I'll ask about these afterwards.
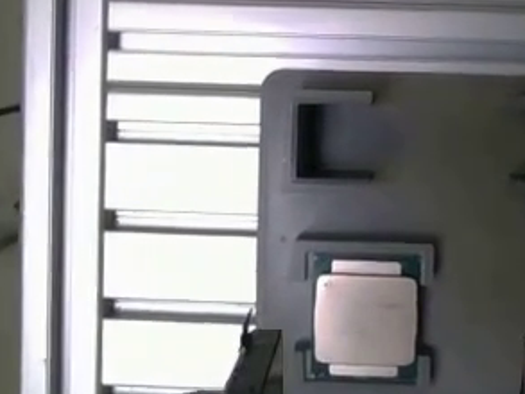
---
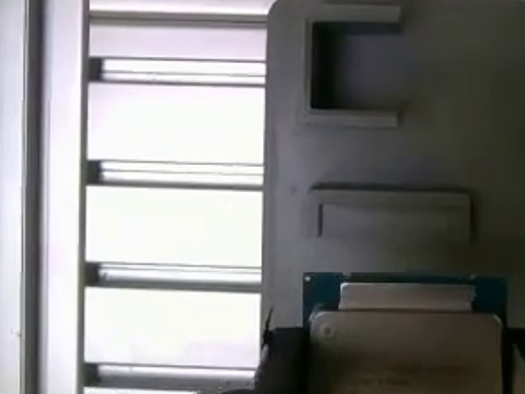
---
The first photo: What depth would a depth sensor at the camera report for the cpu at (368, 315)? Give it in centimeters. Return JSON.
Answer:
{"result_cm": 29.4}
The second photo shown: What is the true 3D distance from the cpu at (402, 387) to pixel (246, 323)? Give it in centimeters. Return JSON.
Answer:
{"result_cm": 13.0}
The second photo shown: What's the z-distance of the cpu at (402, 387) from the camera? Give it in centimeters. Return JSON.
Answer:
{"result_cm": 15.7}
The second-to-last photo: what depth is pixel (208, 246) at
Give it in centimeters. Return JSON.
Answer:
{"result_cm": 32.2}
